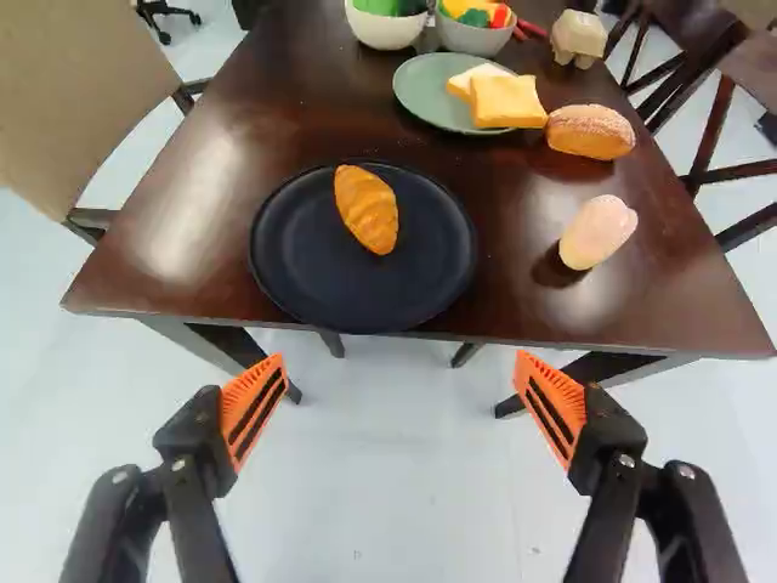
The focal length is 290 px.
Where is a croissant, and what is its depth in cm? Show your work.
Position in the image: (366, 201)
Endpoints: (366, 170), (366, 247)
Apparent size = 247 - 170 = 77 px
Physical size ≈ 8.8 cm
Distance from the camera = focal length × physical size / apparent size = 290 × 8.8 / 77 = 33.1 cm
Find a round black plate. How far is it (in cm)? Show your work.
Position in the image: (311, 266)
Endpoints: (250, 247), (474, 247)
Apparent size = 474 - 250 = 224 px
Physical size ≈ 24.2 cm
Distance from the camera = focal length × physical size / apparent size = 290 × 24.2 / 224 = 31.3 cm
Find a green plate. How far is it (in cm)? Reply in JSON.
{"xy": [421, 75], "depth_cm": 52.3}
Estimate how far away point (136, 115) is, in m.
0.587
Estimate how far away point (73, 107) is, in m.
0.471
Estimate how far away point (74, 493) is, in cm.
70.7
